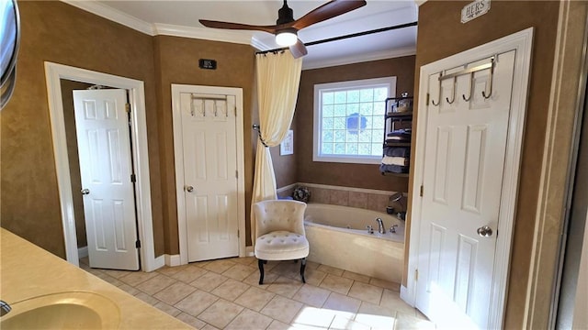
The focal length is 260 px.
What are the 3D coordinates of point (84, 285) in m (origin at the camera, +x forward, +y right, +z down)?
(0.97, -0.79, 0.46)

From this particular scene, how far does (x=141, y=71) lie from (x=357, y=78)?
283cm

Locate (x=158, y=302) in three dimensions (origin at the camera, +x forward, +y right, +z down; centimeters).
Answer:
(236, -125, 127)

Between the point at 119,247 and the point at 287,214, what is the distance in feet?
6.21

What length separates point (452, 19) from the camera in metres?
1.83

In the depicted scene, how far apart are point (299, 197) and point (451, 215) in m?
2.53

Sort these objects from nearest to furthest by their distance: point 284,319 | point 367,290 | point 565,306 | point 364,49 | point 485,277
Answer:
1. point 565,306
2. point 485,277
3. point 284,319
4. point 367,290
5. point 364,49

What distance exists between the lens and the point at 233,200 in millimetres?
3139

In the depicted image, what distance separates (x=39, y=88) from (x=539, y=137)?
3326 mm

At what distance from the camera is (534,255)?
4.45 ft

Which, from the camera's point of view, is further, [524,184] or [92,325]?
[524,184]

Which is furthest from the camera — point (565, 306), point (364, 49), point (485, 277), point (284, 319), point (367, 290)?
point (364, 49)

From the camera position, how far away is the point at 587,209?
113 cm

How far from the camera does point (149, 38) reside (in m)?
2.71

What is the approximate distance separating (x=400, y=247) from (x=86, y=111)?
3565 millimetres

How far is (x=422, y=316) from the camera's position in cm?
217

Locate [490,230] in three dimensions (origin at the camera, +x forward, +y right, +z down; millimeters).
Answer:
(1619, 1241, 416)

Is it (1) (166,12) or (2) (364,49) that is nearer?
(1) (166,12)

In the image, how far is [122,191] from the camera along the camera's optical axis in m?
2.76

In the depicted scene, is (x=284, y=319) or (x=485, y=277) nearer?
(x=485, y=277)

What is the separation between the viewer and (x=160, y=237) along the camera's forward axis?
9.73ft

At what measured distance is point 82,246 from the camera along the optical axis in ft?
10.7

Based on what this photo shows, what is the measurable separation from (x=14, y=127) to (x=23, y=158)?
0.73 feet
